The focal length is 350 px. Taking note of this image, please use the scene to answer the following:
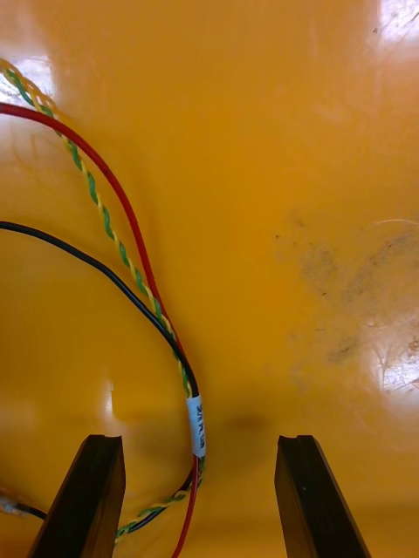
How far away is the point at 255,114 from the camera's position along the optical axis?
3.25 inches

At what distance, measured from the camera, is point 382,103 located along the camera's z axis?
82mm

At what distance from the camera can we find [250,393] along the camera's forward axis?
110 millimetres

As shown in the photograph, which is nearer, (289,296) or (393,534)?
(289,296)

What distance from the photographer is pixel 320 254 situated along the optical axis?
9.4 centimetres

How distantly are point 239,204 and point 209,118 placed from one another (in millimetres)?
22

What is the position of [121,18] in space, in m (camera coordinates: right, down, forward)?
(-0.018, -0.058, 0.076)

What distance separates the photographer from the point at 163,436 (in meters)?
0.12

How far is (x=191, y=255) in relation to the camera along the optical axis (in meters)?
0.10

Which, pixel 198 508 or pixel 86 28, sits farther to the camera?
pixel 198 508

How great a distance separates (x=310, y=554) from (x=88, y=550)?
0.05 m

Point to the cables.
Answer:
[133,217]

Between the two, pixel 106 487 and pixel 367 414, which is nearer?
pixel 106 487

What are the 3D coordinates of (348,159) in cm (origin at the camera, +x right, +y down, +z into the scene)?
(3.7, -3.0, 8.6)

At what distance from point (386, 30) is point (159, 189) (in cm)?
6.3

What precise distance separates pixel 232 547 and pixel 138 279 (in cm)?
11.8

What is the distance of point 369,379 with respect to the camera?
0.11 meters

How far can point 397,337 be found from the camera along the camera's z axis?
0.10 m
